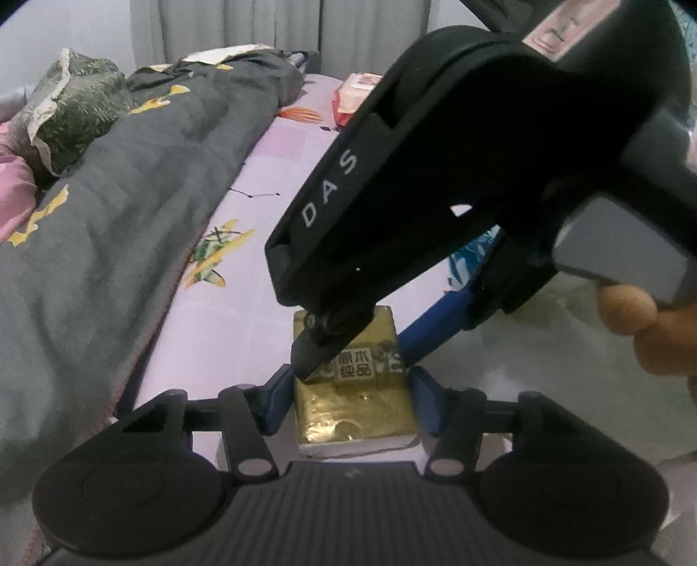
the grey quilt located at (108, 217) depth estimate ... 17.0 centimeters.
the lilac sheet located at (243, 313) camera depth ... 18.9 centimeters.
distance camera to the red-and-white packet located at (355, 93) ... 38.2 centimeters.
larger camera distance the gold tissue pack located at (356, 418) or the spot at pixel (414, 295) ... The spot at pixel (414, 295).
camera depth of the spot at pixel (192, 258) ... 20.9 centimeters.
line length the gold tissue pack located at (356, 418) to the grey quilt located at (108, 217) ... 20.0 centimeters.
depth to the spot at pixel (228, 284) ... 20.0 centimeters.
